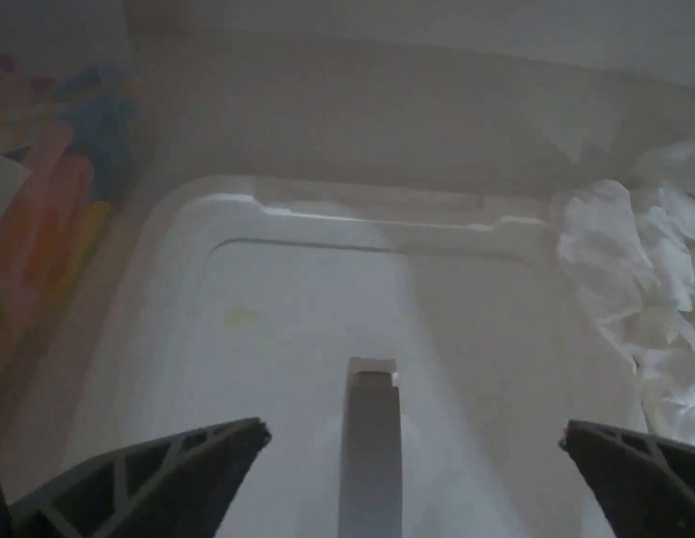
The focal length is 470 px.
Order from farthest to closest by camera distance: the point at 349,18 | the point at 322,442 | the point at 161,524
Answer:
the point at 349,18 → the point at 322,442 → the point at 161,524

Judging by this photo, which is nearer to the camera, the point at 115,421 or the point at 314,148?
the point at 115,421

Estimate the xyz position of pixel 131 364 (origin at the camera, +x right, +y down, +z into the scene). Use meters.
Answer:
(-0.114, 0.049, 0.246)

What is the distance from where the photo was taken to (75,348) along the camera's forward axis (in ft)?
0.844

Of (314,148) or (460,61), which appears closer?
(314,148)

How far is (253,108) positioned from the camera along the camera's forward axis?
15.14 inches

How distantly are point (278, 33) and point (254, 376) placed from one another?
35.6 cm

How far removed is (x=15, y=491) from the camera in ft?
0.694

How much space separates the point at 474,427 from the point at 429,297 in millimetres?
80

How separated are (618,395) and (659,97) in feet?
1.180

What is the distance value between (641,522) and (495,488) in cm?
15.1

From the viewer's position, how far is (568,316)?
0.264 metres

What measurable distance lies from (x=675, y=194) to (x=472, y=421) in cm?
19.4

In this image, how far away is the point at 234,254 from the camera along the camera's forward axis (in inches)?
11.33

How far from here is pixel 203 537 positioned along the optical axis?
0.275 ft

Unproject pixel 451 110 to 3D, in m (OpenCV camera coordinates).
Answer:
(0.087, -0.138, 0.392)

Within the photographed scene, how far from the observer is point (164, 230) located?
0.970ft

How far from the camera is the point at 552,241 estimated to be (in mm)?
297

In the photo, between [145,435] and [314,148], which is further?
[314,148]

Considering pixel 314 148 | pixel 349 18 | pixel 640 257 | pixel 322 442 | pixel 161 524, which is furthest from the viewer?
pixel 349 18

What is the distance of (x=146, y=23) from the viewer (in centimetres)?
45.5

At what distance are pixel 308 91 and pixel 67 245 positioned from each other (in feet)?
0.751

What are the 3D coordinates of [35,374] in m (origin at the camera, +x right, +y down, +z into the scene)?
(-0.171, 0.056, 0.248)
